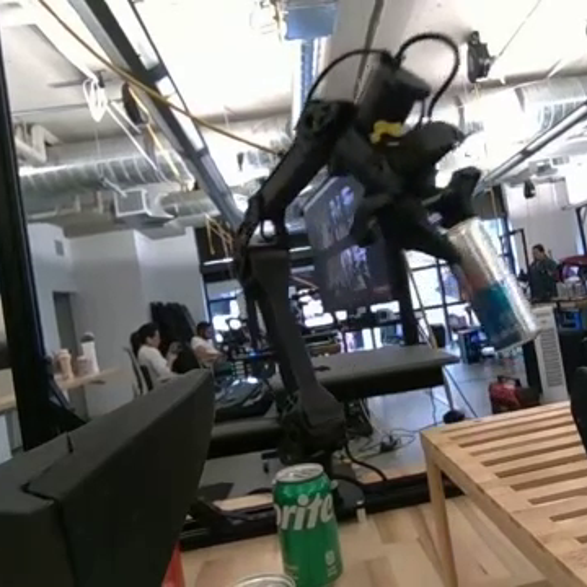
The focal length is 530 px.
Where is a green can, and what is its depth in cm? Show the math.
Position in the image: (305, 514)
Opposite edges: (279, 531), (335, 521)
Size in the image = sqrt((335 - 279)**2 + (531 - 521)**2) = 57 px
Actual size ~ 6.1 cm
Distance from the camera = focal length * actual size / size in the image = 530 * 6.1 / 57 = 56.7 cm
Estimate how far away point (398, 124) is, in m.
0.58
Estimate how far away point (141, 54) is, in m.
3.16
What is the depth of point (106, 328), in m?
5.17
